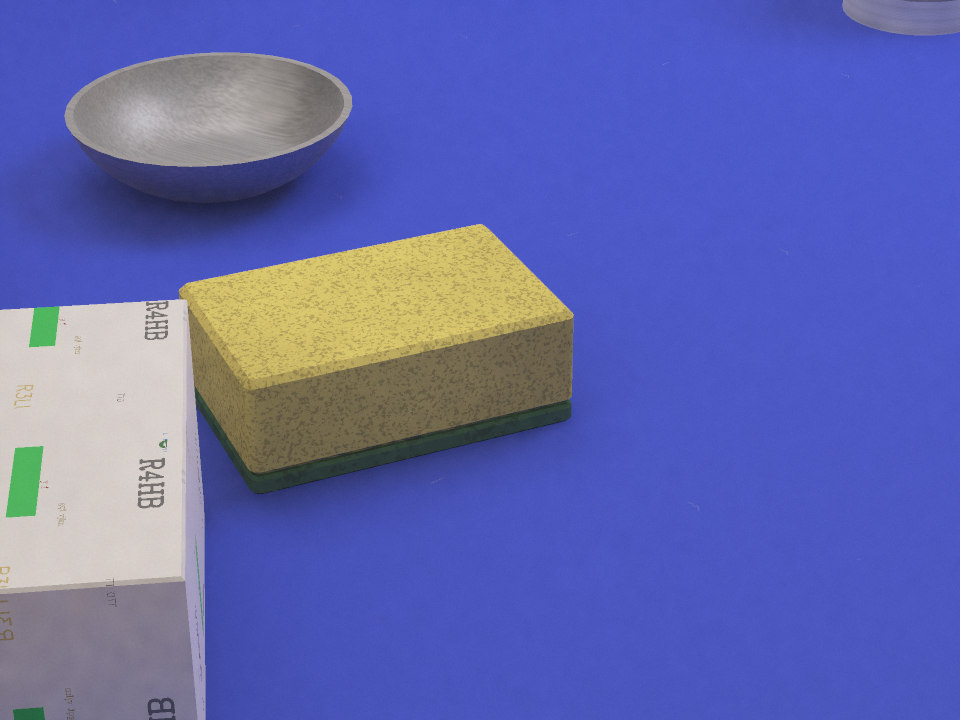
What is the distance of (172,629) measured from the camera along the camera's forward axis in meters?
0.459

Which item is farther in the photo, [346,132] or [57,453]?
[346,132]

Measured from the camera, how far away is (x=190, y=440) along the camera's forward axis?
20.75 inches

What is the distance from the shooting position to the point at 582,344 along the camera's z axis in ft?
2.213

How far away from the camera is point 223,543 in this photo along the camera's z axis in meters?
0.580

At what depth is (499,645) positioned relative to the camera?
54.1 centimetres

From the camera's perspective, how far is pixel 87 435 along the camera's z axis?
50.2cm

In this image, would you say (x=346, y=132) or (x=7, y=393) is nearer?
(x=7, y=393)

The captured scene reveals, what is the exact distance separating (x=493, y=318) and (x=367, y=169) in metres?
0.191

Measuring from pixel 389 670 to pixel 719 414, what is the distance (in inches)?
6.08

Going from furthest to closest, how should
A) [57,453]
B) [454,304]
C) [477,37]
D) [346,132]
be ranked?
[477,37]
[346,132]
[454,304]
[57,453]

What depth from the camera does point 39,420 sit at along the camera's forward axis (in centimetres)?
50.8

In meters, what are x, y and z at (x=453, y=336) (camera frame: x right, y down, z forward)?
(-0.008, -0.007, 0.604)

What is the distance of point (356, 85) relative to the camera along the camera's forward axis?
0.858 m

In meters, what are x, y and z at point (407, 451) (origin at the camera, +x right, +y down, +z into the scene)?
(-0.021, 0.027, 0.614)

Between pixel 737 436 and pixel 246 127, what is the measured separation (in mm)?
269

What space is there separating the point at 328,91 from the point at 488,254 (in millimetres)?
170

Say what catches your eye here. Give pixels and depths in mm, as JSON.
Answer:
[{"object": "sponge", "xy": [376, 356], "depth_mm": 596}]
